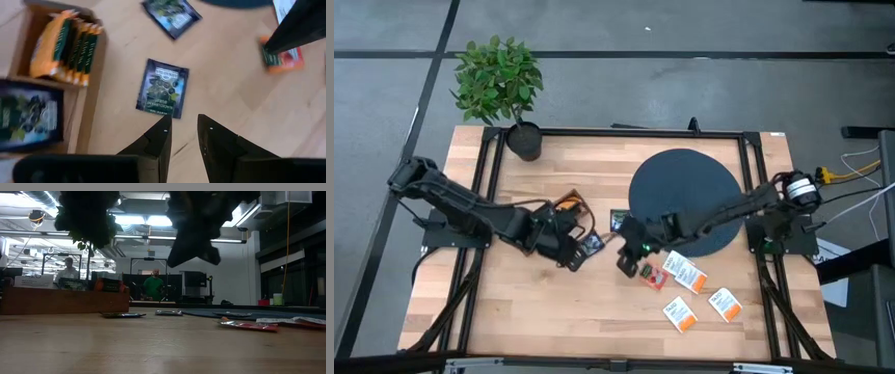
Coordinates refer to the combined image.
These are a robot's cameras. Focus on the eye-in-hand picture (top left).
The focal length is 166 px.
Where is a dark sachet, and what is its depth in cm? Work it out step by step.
Position in the image: (162, 87)
Edge pixels: (157, 113), (169, 64)
Apparent size = √((169 - 157)² + (113 - 64)²) = 50 px
Physical size ≈ 7.4 cm
Depth = focal length · physical size / apparent size = 166 · 7.4 / 50 = 24.6 cm
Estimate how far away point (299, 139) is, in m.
0.266
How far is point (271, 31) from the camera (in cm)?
28.3
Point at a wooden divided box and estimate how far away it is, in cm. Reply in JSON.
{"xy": [94, 66], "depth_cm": 17.5}
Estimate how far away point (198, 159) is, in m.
0.236
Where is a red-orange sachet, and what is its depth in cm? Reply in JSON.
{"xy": [281, 58], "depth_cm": 27.3}
